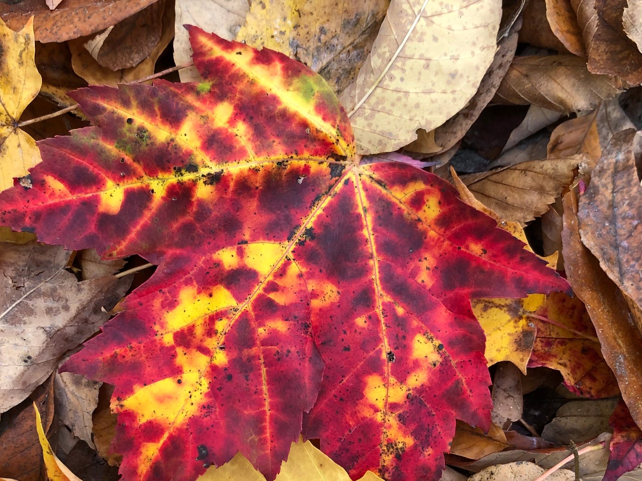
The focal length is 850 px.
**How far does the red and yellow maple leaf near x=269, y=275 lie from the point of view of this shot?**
In this image, the depth of the red and yellow maple leaf near x=269, y=275 is roughly 14.0 cm.

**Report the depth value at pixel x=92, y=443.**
The camera sees pixel x=92, y=443 at a depth of 16.6 cm.

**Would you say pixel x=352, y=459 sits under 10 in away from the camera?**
Yes

